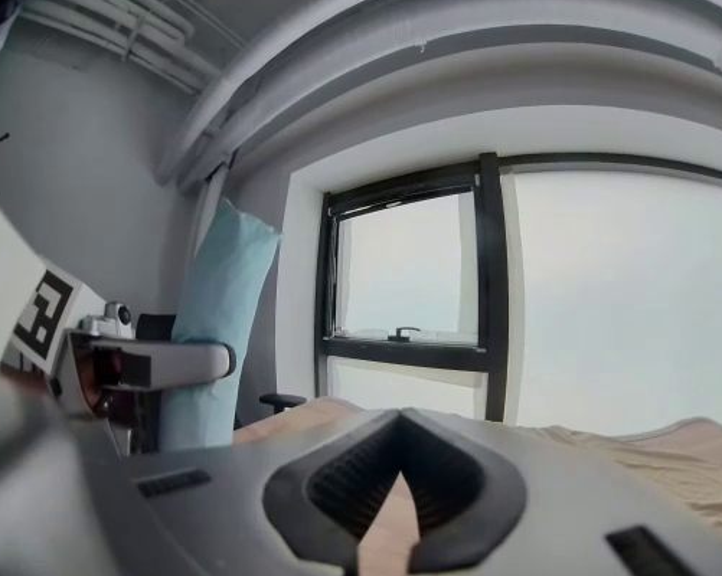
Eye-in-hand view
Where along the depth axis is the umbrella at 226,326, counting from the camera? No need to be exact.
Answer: 16 cm.
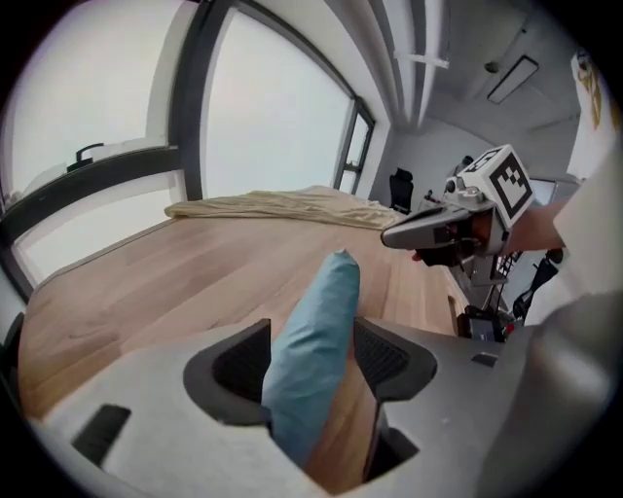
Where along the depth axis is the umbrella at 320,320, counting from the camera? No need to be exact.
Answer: 12 cm.
